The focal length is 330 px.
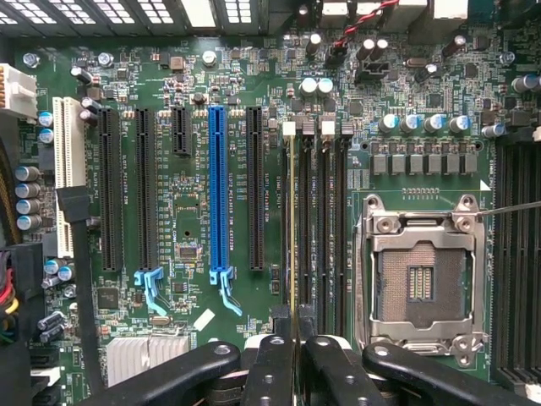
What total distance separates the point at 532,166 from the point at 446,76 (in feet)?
0.24

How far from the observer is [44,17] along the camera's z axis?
6.54 inches

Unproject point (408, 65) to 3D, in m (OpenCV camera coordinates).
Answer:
(0.079, -0.081, 0.188)

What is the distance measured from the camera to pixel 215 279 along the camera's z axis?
0.18 metres

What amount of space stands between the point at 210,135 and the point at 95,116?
0.07m

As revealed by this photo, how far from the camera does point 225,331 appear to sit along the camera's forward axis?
0.639 feet

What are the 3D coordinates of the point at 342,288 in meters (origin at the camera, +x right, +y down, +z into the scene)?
(0.042, 0.047, 0.192)

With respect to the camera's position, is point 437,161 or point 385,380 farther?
point 437,161

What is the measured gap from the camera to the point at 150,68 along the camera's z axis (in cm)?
18.8

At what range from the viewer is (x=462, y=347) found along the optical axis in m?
0.19

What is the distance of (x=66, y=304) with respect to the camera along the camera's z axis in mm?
193

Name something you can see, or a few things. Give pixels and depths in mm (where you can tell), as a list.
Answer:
- processor socket (421, 283): 193 mm
- ram (292, 227)

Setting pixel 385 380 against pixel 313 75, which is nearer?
pixel 385 380

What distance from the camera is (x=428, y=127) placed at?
0.19 m

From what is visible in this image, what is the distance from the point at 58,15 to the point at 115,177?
0.08m

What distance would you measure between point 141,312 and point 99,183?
0.255 ft

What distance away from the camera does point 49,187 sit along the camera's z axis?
190 millimetres
